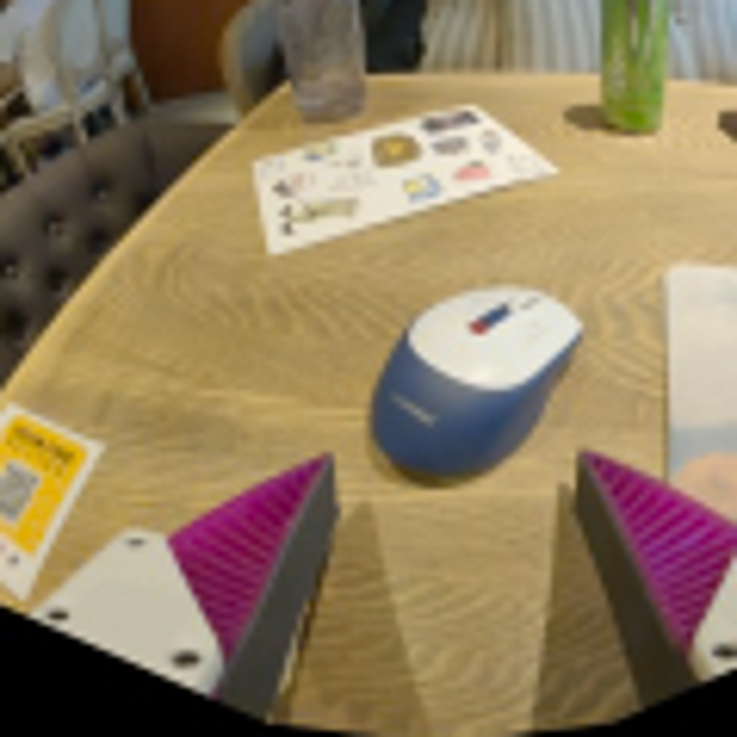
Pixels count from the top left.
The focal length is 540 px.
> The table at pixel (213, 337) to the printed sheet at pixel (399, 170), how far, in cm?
19.9
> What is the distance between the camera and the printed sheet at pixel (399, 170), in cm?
39.7
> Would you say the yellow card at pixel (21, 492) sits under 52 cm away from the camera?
Yes
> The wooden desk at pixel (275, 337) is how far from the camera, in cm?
29.6
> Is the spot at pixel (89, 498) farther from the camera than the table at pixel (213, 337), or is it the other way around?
table at pixel (213, 337)
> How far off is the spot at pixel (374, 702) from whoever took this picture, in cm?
16.3
